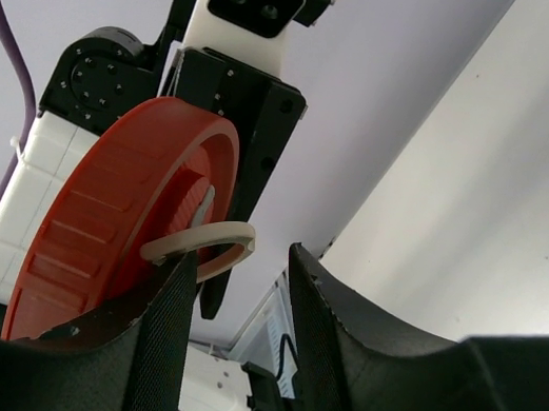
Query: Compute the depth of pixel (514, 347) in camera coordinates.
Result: approx. 3.4 cm
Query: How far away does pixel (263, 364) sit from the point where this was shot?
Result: approx. 76.8 cm
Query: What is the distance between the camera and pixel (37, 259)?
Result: approx. 9.8 cm
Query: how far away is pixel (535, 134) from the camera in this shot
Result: approx. 43.1 cm
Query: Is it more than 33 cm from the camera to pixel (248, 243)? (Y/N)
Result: N
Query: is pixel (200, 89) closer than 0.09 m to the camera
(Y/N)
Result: N
